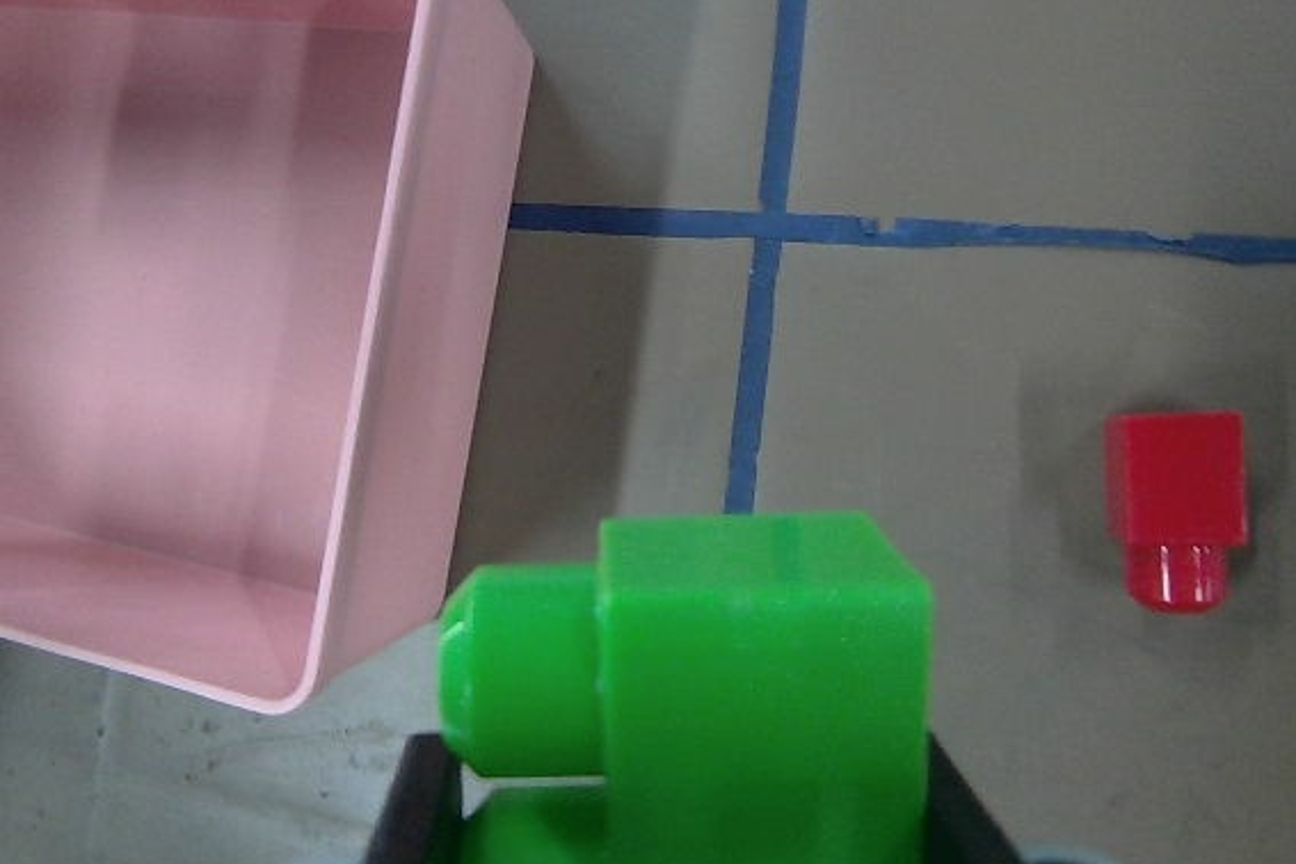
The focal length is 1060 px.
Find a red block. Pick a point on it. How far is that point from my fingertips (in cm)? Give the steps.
Where the fingertips would meet: at (667, 782), depth ≈ 16.0 cm
Red block: at (1176, 467), depth ≈ 30.0 cm
Forward = object depth - fingertip depth = 30.0 - 16.0 = 14.0 cm
Right of the fingertips ≈ 15.4 cm
Down from the fingertips ≈ -3.9 cm
Distance = √(forward² + right² + down²) = √(14.0² + 15.4² + (-3.9)²) = 21.2 cm
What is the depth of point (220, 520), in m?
0.425
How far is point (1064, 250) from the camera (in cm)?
34.1
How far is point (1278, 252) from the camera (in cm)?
32.3
